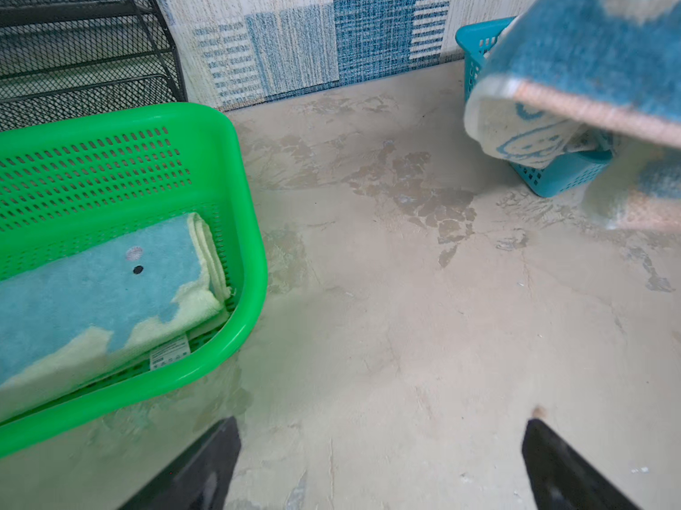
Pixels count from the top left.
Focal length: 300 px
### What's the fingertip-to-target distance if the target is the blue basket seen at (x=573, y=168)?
Distance is 0.34 m.

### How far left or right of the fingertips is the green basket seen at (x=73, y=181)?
That's 0.31 m to the left.

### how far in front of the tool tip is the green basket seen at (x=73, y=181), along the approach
0.24 m in the pointing direction.

